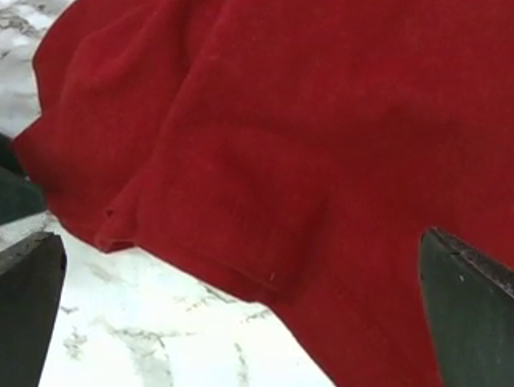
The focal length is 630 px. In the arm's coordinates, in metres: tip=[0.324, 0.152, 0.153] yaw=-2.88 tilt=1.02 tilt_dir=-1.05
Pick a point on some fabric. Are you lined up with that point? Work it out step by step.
Fabric: pixel (462, 5)
Spot straight below the gripper: (365, 233)
Offset right in the image ~ 0.045 m
Offset up in the image ~ 0.084 m
Image right, in the arm's axes = (cos(yaw), sin(yaw)) = (cos(-2.88), sin(-2.88)) = (-0.966, -0.259)
Image up, in the arm's axes = (-sin(yaw), cos(yaw)) = (0.259, -0.966)
Move = offset right * image right + offset up * image up = 0.045 * (-0.966, -0.259) + 0.084 * (0.259, -0.966) = (-0.022, -0.093) m
New position = tip + move = (0.324, 0.152) + (-0.022, -0.093) = (0.302, 0.059) m
Length of the move = sqrt((-0.022)**2 + (-0.093)**2) = 0.096 m
Lined up (within 0.02 m)? 0.096 >= 0.02, so no
